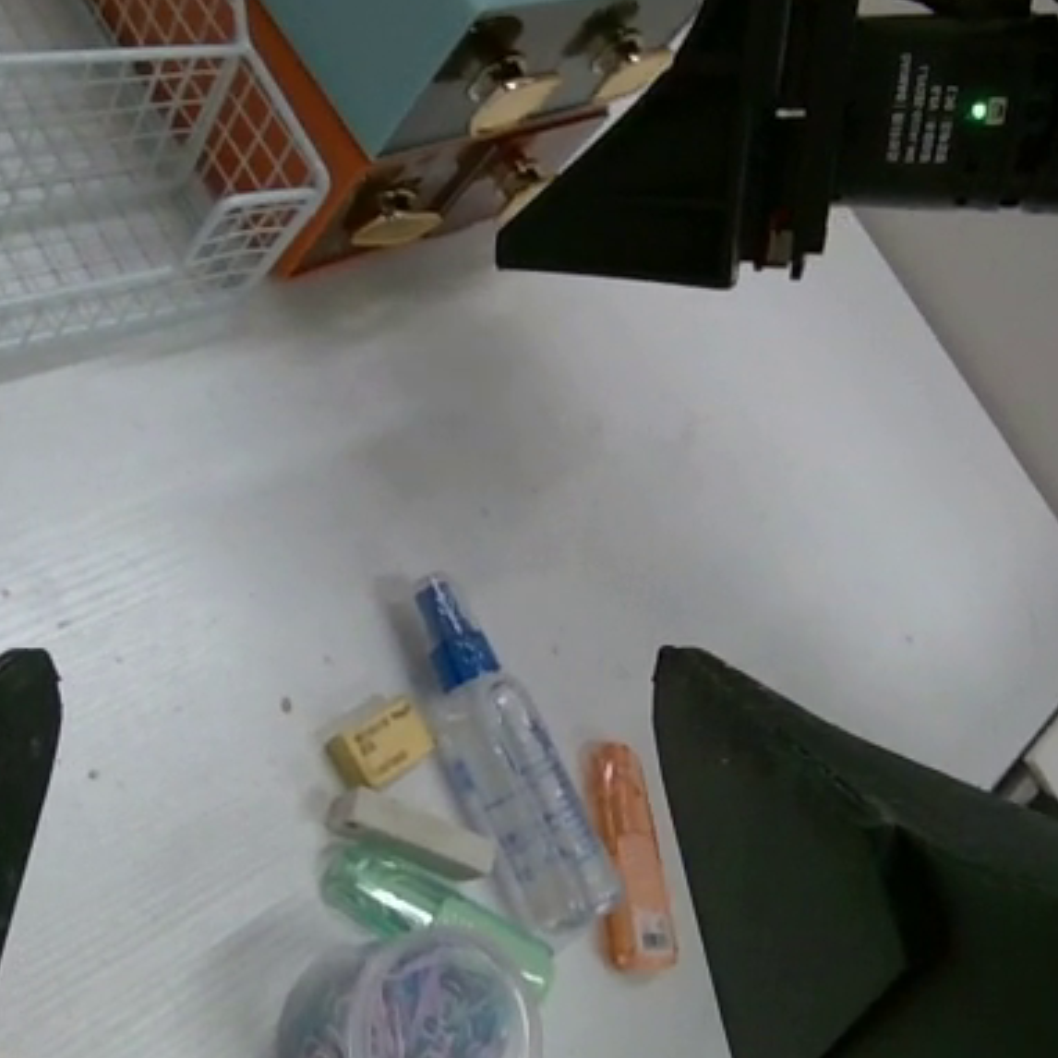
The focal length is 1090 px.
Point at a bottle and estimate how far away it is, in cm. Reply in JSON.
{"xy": [513, 787], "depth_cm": 37.6}
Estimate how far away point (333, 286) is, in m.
0.46
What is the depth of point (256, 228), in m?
0.39
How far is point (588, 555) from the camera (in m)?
0.47
